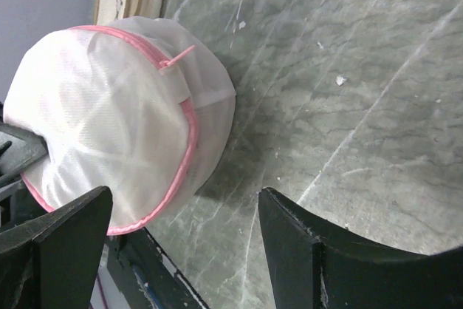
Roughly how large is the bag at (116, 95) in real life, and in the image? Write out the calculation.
True size ≈ 13.8 cm
Edge pixels: (95, 26), (154, 216)
Size in pixels = sqrt((154 - 95)^2 + (216 - 26)^2) = 199 px
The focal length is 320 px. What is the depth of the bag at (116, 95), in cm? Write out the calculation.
Depth = focal length * true size / size in pixels = 320 * 13.8 / 199 = 22.2 cm
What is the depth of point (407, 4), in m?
0.168
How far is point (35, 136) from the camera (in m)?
0.243
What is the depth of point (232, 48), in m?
0.285
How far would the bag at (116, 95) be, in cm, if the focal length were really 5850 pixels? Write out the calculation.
Depth = focal length * true size / size in pixels = 5850 * 13.8 / 199 = 405.7 cm
